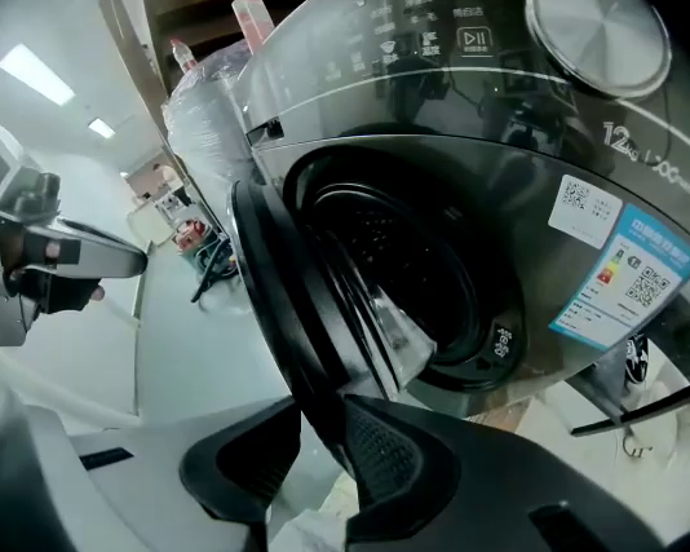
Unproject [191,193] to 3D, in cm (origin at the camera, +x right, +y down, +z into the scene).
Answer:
(-136.7, -79.4, 142.8)

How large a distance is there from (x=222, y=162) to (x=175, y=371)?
1150 mm

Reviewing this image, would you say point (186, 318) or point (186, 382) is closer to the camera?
point (186, 382)

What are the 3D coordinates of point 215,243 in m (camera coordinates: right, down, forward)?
(-0.918, -0.250, 1.223)

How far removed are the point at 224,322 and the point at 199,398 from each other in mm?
453

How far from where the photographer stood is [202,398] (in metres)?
0.70

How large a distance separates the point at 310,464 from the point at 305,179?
81.5 cm

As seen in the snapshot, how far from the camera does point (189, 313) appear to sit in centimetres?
113.5

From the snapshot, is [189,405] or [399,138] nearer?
[399,138]

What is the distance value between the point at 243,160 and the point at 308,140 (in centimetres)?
54.5

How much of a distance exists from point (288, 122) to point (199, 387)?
114.9cm

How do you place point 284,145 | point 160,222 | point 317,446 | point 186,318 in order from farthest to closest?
1. point 160,222
2. point 186,318
3. point 317,446
4. point 284,145

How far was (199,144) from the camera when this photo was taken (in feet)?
1.80

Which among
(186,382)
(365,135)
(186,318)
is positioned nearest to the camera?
(365,135)

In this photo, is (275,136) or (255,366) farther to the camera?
(255,366)

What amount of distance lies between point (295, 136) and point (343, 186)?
3.54 inches

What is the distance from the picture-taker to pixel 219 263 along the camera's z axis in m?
1.25

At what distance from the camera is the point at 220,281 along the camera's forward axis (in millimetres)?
1296

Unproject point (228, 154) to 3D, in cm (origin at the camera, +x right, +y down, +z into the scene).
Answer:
(-39.3, -43.3, 56.1)

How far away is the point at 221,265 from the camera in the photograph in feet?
4.09

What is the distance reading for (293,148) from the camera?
0.23 m

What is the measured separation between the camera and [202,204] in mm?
1444

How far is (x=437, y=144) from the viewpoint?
117mm
